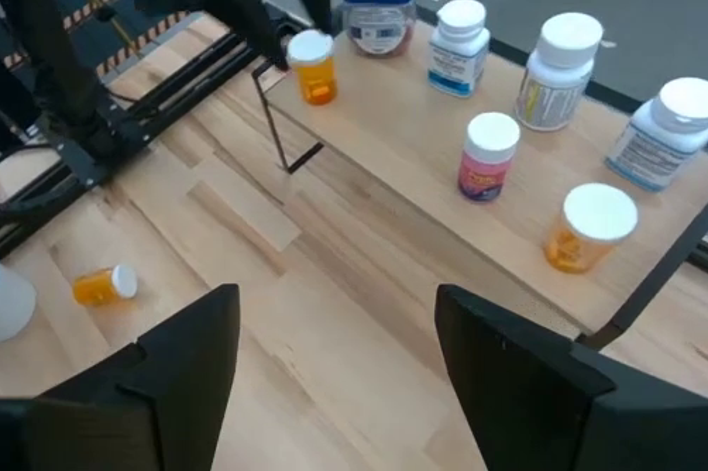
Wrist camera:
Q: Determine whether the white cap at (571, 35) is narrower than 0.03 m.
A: no
